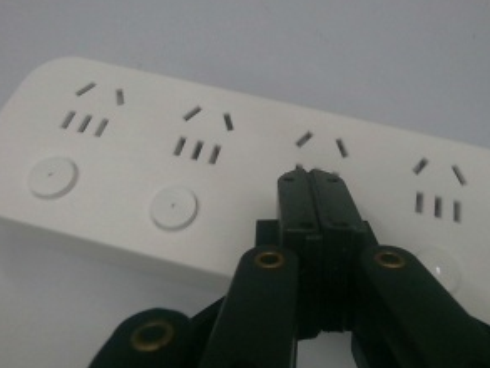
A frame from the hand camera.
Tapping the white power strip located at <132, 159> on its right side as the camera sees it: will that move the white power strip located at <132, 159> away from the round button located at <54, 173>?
No
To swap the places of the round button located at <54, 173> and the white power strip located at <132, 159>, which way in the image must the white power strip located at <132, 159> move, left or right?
Left
